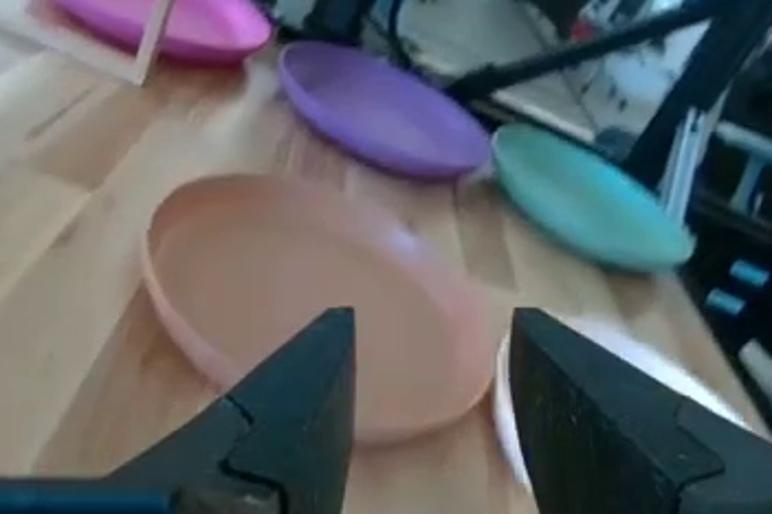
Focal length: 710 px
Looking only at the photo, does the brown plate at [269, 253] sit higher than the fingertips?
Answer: Yes.
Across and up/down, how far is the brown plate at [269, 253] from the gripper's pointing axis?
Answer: 0.07 m to the left, then 0.10 m down.
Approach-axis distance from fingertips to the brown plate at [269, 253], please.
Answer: About 0.27 m.
